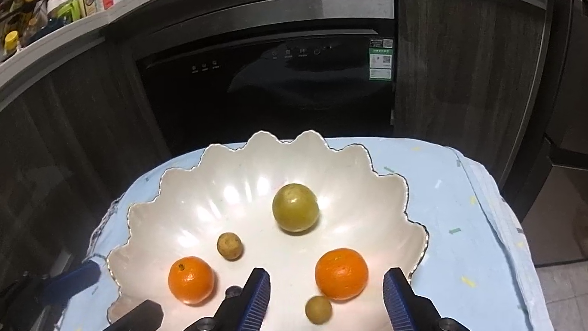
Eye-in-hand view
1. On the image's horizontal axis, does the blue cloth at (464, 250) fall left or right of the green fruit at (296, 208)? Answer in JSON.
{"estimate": "right"}
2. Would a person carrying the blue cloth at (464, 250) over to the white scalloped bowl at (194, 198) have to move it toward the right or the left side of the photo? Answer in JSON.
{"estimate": "left"}
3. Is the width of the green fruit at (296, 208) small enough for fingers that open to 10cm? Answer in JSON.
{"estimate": true}
